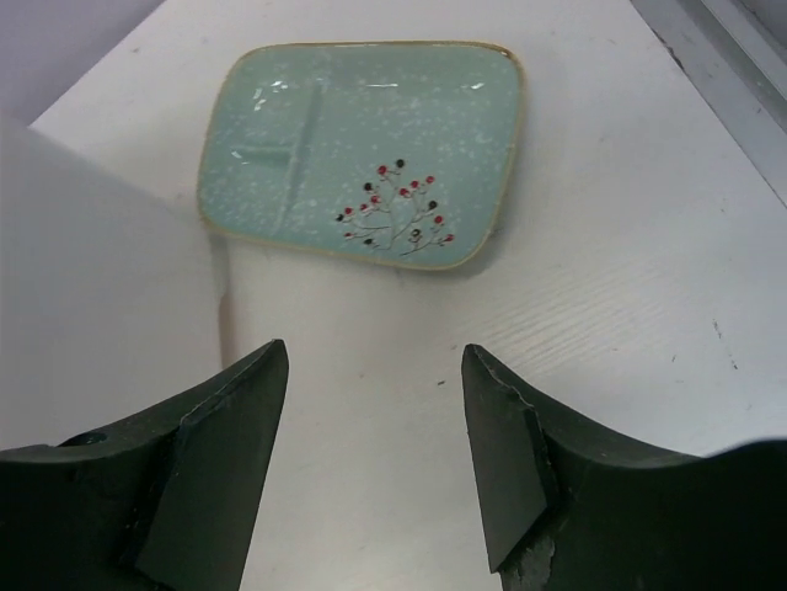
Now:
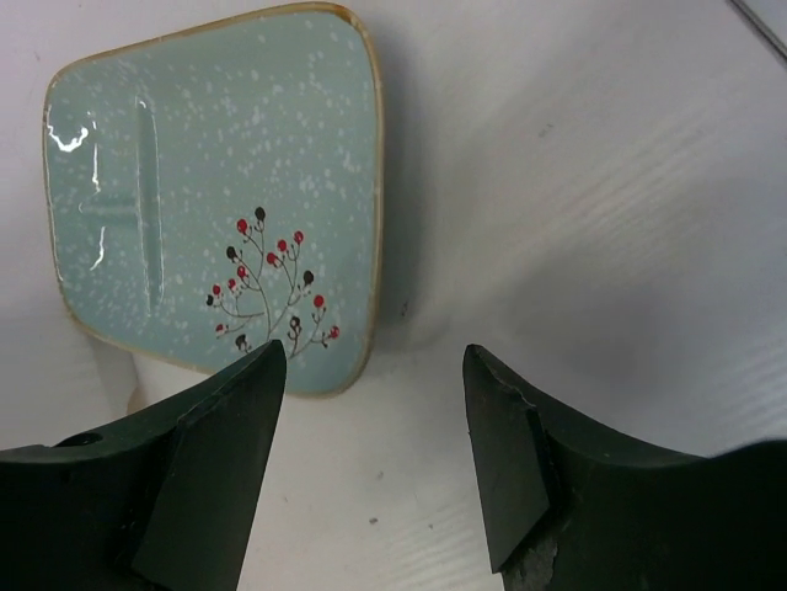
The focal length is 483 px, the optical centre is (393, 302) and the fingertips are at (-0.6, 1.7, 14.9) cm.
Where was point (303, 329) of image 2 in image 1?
[422, 236]
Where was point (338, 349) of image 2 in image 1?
[453, 246]
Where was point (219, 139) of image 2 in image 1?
[378, 114]
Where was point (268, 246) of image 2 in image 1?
[402, 184]
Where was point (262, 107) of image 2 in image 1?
[420, 99]
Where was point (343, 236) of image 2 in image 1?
[467, 180]
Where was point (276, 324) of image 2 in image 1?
[399, 233]
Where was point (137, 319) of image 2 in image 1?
[266, 227]
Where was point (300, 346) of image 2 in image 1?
[420, 246]
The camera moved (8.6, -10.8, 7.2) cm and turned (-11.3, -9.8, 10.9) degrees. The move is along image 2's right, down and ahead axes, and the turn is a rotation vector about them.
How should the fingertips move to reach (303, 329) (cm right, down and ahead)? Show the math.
Match in image 1: (422, 236)
Lens distortion: small
Corrected for the turn = (422, 236) rotated by (11.3, 9.8, -10.9) degrees = (486, 119)
Disparity in y = 119 − 329 = -210 px
Pixels from centre = 119 − 302 = -183 px
Depth = (focal length × move down − pixels from centre × move ahead) / disparity = (483 × (-10.8) − (-183) × 7.2) / (-210) = (-5216.4 − (-1317.6)) / (-210) = -3898.8 / (-210) = 18.6 cm
Right of the camera = (x − centre x) × depth / focal length = (303 − 393) × 18.6 / 483 = -3.5 cm
Down from the camera = (y − centre y) × depth / focal length = (329 − 302) × 18.6 / 483 = 1.0 cm
Offset = (right, down, depth) − fingertips = (-3.5, 1.0, 18.6) − (-0.6, 1.7, 14.9) = (-2.9, -0.7, 3.7) cm
If I closed now, would that point be between the fingertips? no
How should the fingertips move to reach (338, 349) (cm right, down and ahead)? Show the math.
Match in image 1: (453, 246)
Lens distortion: small
Corrected for the turn = (453, 246) rotated by (11.3, 9.8, -10.9) degrees = (522, 123)
Disparity in y = 123 − 349 = -226 px
Pixels from centre = 123 − 302 = -179 px
Depth = (focal length × move down − pixels from centre × move ahead) / disparity = (483 × (-10.8) − (-179) × 7.2) / (-226) = (-5216.4 − (-1288.8)) / (-226) = -3927.6 / (-226) = 17.4 cm
Right of the camera = (x − centre x) × depth / focal length = (338 − 393) × 17.4 / 483 = -2.0 cm
Down from the camera = (y − centre y) × depth / focal length = (349 − 302) × 17.4 / 483 = 1.7 cm
Offset = (right, down, depth) − fingertips = (-2.0, 1.7, 17.4) − (-0.6, 1.7, 14.9) = (-1.4, 0.0, 2.5) cm
If I closed now, would that point be between the fingertips? no
